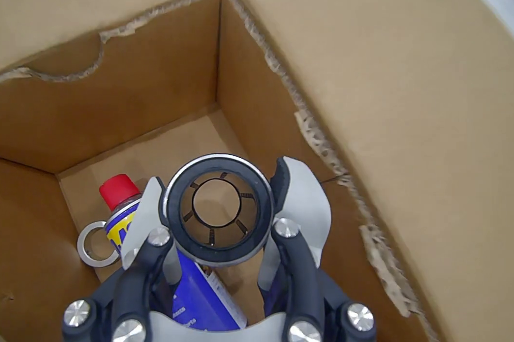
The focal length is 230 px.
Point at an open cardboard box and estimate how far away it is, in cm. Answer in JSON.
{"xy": [117, 91], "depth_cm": 19.3}
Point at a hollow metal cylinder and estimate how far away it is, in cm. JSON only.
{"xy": [218, 250], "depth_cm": 10.2}
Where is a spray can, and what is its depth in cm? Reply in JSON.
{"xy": [121, 209], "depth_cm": 20.9}
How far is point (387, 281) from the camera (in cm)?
12.9
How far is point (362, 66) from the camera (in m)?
0.129
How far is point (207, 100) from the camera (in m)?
0.279
